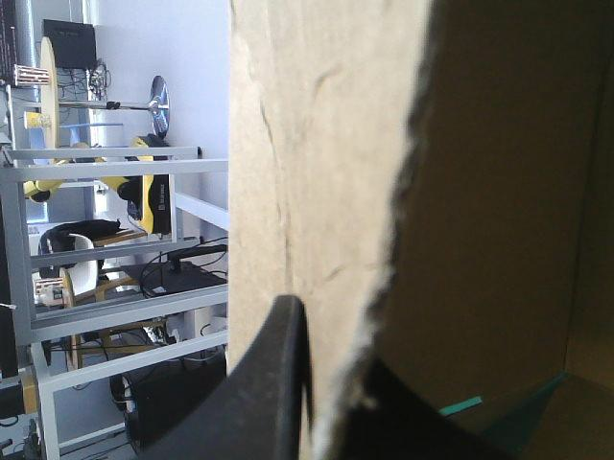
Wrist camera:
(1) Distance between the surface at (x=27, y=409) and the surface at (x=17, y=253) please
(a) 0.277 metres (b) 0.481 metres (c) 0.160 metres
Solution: (b)
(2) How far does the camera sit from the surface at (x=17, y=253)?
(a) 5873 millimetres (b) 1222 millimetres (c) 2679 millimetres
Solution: (b)
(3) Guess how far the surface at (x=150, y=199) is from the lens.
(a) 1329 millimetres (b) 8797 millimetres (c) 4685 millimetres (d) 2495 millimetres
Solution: (d)
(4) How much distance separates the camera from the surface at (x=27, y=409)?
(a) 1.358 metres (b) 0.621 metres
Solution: (a)
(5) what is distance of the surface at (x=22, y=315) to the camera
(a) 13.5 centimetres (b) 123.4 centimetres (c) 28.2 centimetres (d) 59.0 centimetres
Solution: (b)
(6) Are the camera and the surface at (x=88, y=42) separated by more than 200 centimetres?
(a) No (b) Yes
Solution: (b)
